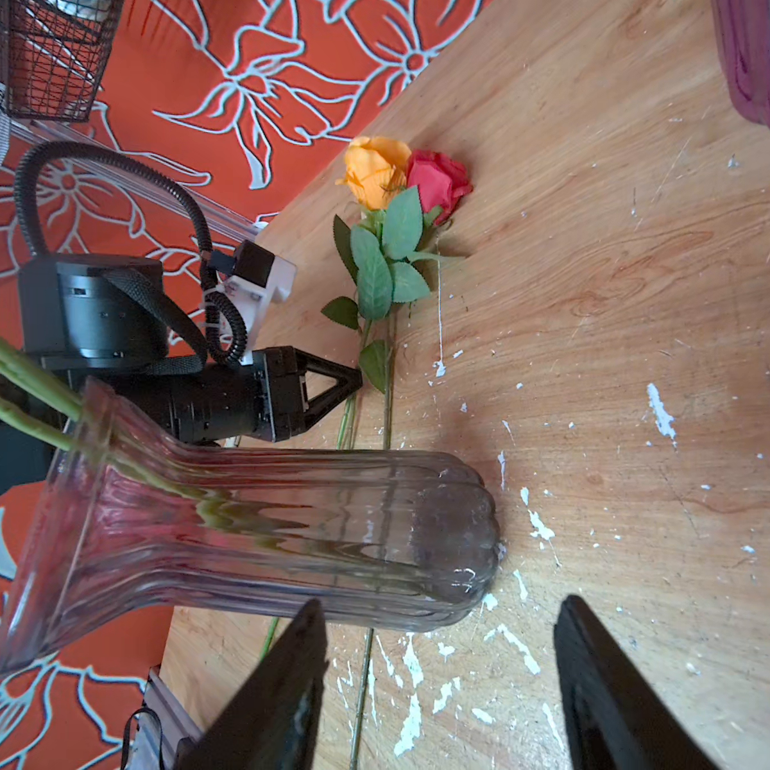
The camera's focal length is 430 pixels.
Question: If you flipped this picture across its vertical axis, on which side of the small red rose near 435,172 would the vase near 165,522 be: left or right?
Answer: right

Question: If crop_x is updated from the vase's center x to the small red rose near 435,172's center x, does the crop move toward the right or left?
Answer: right

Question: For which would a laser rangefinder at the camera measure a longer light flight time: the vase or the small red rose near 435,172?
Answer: the small red rose

